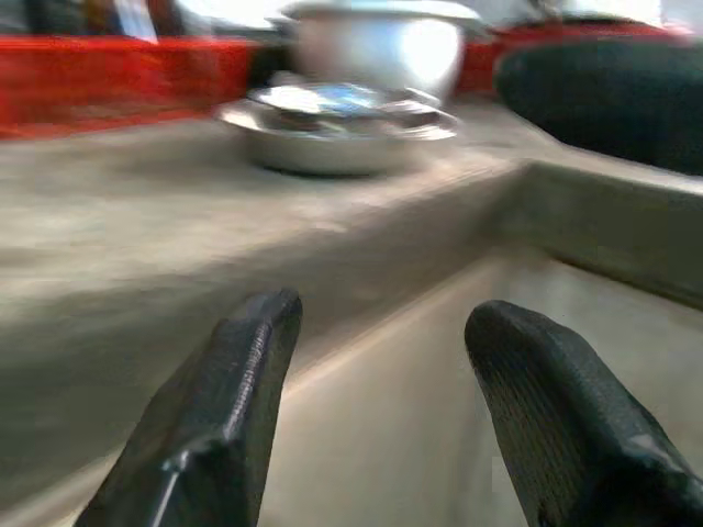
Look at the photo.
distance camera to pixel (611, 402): 6.1 cm
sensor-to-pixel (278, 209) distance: 27.7 cm
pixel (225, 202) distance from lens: 28.3 cm
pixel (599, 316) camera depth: 41.7 cm
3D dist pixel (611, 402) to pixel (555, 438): 1.0 cm
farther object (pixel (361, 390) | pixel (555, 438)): pixel (361, 390)
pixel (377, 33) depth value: 49.6 cm
